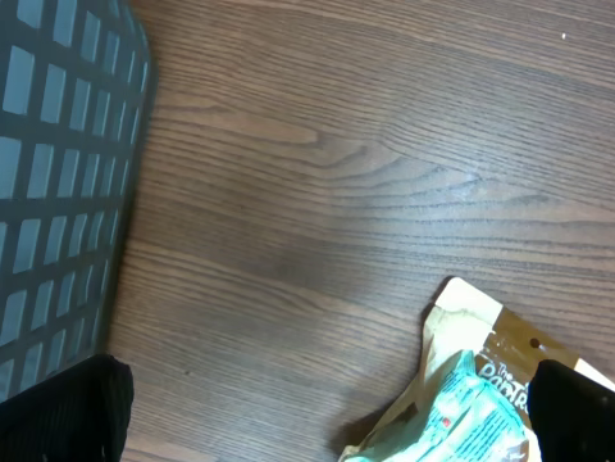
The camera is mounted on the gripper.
[request] How much more distant than the surface at x=69, y=54 is the surface at x=450, y=84?
[reply] approx. 107 millimeters
[request] How much more distant than the surface at x=86, y=262 is the surface at x=163, y=141?
[reply] approx. 54 millimeters
[request] How much more distant than the surface at x=613, y=429 is the surface at x=581, y=168?
[reply] approx. 243 millimeters
